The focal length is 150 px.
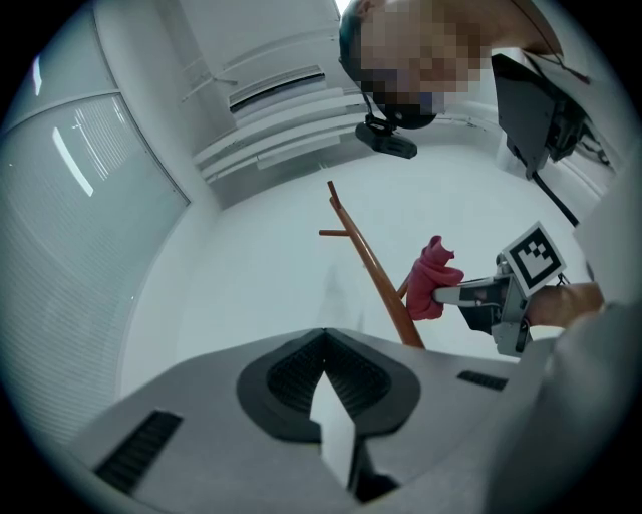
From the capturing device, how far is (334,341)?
96 mm

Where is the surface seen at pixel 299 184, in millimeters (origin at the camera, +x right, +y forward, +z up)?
(-160, 1088, 546)

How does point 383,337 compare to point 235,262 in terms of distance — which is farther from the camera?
point 235,262

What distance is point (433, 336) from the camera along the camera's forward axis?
14.33 inches

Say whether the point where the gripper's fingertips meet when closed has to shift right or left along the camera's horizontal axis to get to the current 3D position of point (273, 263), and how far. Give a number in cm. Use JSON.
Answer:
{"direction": "left", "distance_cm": 22.6}

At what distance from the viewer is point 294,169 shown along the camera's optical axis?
4.335 feet

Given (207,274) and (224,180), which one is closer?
(207,274)

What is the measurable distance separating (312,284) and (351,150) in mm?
1419

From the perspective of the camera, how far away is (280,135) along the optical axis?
3.119 ft

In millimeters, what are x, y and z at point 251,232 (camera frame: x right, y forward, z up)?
(-423, 875, 142)

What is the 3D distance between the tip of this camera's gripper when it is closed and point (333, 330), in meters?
0.007

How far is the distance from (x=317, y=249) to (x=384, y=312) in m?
0.376

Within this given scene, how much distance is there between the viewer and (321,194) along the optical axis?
928 millimetres

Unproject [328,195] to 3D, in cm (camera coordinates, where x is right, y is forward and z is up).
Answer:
(5.0, 90.0, 37.4)

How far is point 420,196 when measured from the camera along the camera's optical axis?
71.4 centimetres

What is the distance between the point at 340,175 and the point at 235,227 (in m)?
0.840

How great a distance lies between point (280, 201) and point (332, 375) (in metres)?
1.061

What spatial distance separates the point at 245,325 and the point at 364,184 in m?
0.997

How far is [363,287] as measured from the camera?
0.520 m

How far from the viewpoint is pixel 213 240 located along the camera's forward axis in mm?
951

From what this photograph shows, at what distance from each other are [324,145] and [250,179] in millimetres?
781

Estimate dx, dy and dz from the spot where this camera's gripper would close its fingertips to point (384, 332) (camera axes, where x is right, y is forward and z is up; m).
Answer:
(0.190, 0.307, -0.185)

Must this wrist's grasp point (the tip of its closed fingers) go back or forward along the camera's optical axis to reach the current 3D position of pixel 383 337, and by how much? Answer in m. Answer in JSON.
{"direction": "forward", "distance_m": 0.299}

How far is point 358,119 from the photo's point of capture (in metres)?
0.953

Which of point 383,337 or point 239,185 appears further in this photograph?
point 239,185

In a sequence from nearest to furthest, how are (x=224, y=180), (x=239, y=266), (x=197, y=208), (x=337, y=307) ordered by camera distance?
1. (x=337, y=307)
2. (x=239, y=266)
3. (x=197, y=208)
4. (x=224, y=180)

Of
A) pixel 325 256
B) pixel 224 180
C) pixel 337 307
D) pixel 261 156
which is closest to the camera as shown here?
pixel 337 307
